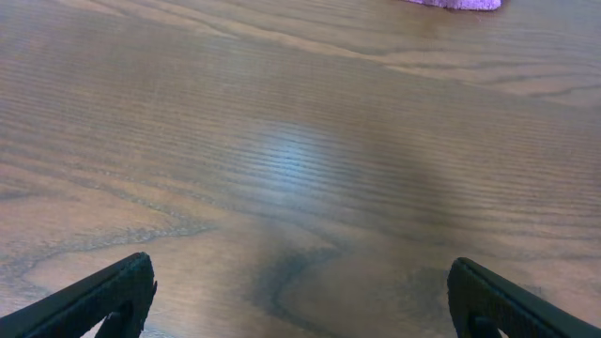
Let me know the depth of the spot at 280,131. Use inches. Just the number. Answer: 9.2
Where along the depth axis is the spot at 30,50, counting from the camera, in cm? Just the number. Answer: 24.8
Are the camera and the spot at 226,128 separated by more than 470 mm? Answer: No
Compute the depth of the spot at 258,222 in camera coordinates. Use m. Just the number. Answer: 0.198
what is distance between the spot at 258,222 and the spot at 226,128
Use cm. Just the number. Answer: 7.9
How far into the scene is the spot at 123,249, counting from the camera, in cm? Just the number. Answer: 18.0
